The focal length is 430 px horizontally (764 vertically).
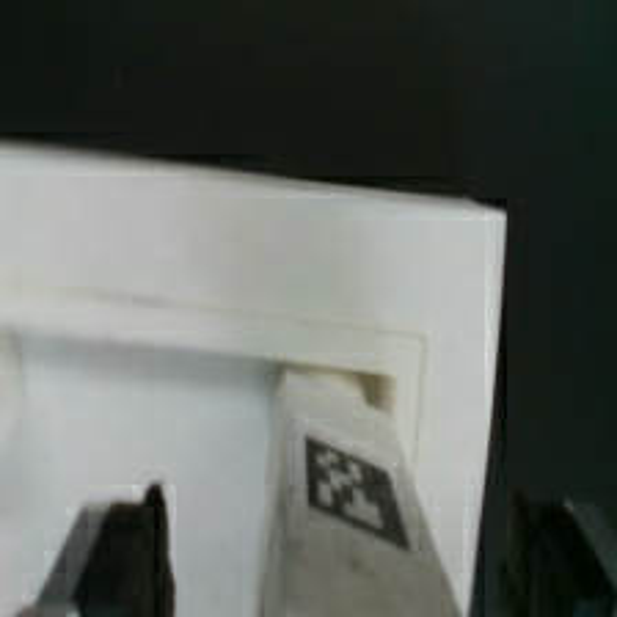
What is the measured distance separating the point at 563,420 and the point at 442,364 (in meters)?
0.064

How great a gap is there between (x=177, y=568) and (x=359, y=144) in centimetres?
10.4

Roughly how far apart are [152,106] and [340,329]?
72 millimetres

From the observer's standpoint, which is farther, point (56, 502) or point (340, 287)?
point (56, 502)

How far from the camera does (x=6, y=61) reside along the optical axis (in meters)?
0.135

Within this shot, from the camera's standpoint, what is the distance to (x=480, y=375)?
12.4cm

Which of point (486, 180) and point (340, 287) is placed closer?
point (340, 287)

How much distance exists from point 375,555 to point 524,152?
0.342 ft

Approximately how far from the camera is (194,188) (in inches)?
4.49

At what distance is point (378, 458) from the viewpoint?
0.321 ft

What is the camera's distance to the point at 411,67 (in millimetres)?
141

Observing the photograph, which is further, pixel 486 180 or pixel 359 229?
pixel 486 180

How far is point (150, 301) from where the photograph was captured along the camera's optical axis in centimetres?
11.7

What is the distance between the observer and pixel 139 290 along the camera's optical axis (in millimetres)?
117

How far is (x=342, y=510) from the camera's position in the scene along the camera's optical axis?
0.084m

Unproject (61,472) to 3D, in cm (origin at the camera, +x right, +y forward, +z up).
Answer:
(-8.5, 14.9, -3.2)

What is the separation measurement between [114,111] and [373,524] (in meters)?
0.108

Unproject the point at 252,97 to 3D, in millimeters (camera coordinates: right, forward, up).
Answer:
(-20, 139, 37)

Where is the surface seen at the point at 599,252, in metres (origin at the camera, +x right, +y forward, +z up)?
(0.098, 0.150, 0.010)

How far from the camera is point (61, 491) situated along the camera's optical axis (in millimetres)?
149

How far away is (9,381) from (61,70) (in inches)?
2.26
